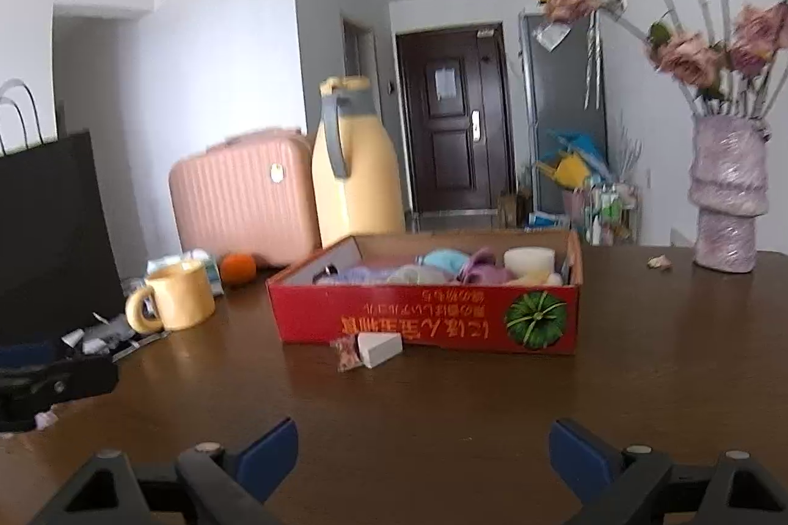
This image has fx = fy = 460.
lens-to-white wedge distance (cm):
43.7
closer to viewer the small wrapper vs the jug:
small wrapper
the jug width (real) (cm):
13.5
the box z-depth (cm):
44.1
